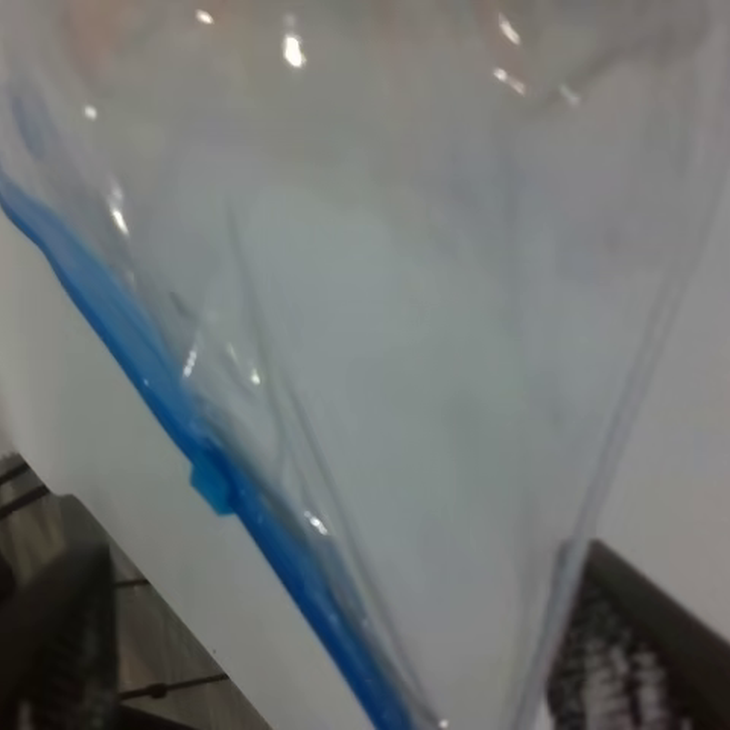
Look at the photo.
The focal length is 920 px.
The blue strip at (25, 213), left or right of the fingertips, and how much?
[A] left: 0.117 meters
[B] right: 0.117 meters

[A]

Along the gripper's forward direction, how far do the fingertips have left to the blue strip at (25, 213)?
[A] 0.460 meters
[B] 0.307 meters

[B]

